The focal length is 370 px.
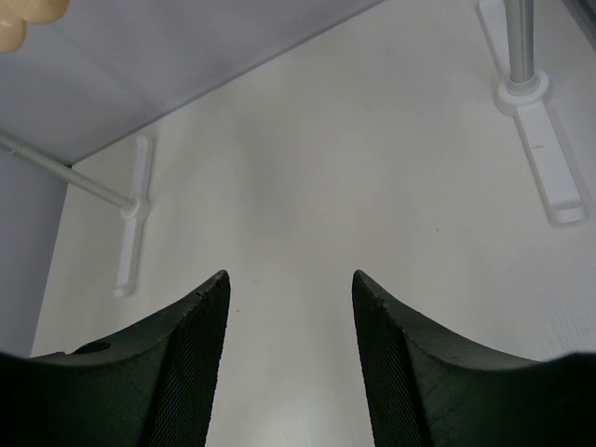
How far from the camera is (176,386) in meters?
0.083

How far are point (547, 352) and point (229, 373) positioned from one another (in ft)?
1.310

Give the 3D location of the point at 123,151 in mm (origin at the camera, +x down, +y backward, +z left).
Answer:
(-187, -900, 433)

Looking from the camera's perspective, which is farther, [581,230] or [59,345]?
[59,345]

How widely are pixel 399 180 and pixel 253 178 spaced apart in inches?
10.29

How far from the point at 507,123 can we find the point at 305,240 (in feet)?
1.032

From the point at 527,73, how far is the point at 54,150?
42.70 inches

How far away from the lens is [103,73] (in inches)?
30.59

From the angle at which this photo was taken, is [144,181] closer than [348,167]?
No

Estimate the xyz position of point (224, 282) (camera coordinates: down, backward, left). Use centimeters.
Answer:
(2.1, -13.9, 2.8)

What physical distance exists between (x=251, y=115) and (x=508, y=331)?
0.565 metres

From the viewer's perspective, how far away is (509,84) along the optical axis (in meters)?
0.449

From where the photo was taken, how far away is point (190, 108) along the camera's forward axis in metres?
0.828

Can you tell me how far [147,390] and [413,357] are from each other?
52 millimetres

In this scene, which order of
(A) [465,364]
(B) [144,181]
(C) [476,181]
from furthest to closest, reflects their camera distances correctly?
1. (B) [144,181]
2. (C) [476,181]
3. (A) [465,364]

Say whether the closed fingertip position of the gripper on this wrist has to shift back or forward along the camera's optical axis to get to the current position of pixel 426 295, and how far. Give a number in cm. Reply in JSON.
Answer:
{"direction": "forward", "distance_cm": 29.2}

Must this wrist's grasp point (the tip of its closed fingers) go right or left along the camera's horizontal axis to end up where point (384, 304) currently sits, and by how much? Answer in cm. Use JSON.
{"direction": "right", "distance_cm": 2.9}

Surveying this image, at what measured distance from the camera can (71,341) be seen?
73.1 cm

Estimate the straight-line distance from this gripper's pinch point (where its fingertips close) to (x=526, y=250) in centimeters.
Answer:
36.8

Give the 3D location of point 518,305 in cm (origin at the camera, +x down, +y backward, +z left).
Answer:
(8.6, -39.3, -24.0)

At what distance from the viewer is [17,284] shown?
33.21 inches

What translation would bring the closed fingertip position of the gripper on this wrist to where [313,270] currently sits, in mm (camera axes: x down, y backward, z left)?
(43, -378, -26)

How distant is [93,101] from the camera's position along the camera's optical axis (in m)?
0.843

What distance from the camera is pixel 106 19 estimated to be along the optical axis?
675 mm

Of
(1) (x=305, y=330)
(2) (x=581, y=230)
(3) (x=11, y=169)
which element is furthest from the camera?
(3) (x=11, y=169)

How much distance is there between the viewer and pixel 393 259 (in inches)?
18.80

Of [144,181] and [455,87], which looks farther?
[144,181]
